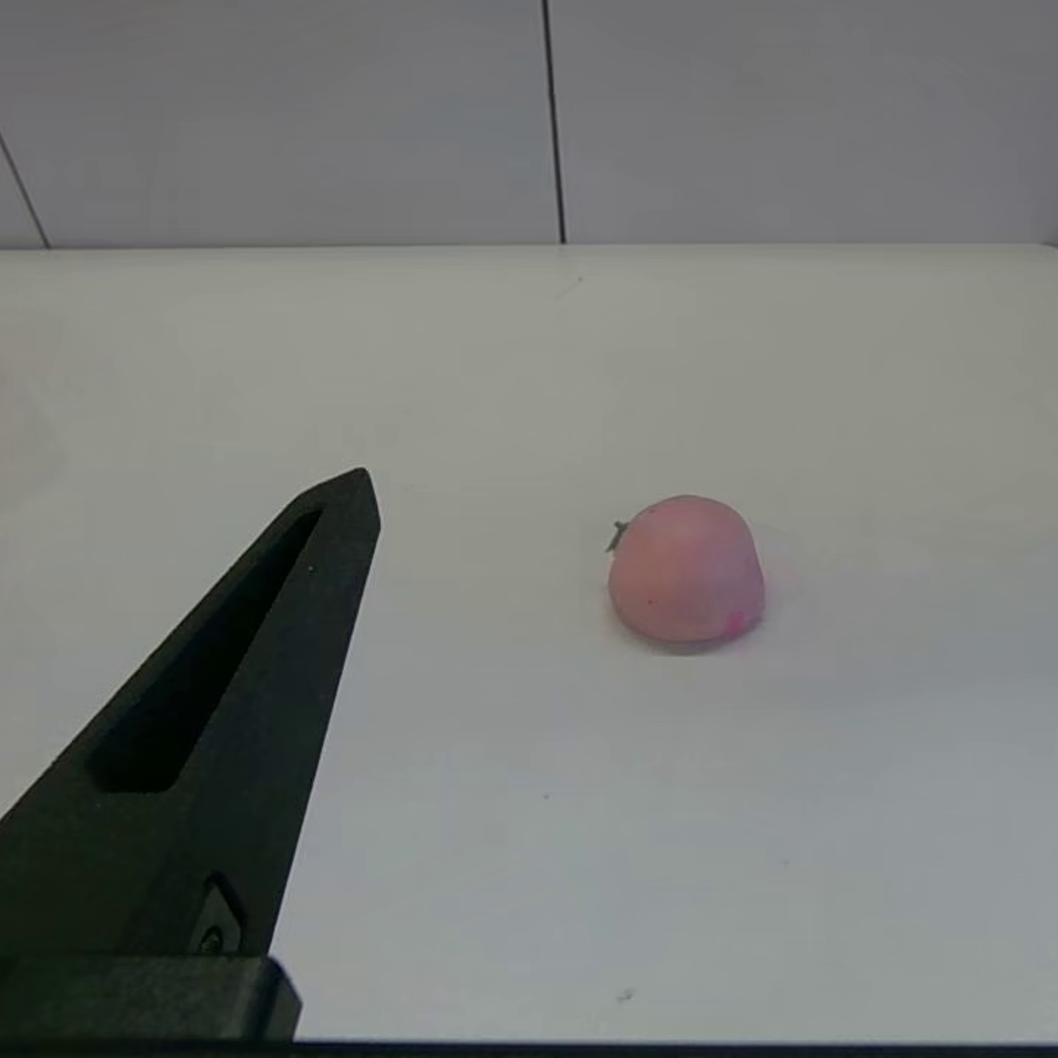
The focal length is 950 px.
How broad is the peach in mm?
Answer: About 58 millimetres.
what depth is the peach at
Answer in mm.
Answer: That's 345 millimetres.
